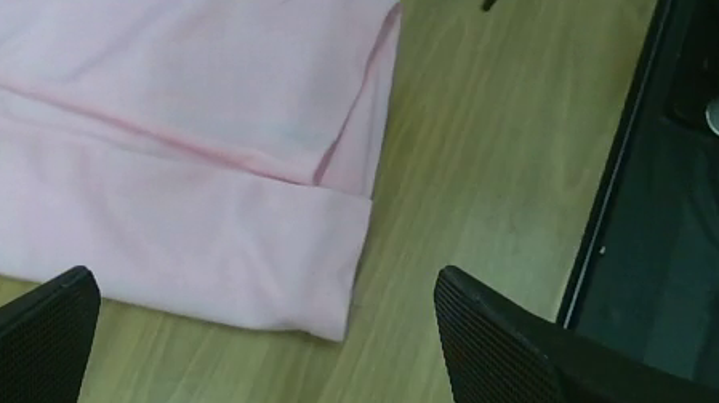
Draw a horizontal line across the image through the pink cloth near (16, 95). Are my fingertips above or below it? Below.
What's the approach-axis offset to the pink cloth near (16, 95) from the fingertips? 22.0 centimetres.
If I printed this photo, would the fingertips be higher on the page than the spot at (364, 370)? Yes.
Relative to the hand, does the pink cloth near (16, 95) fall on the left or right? Left.
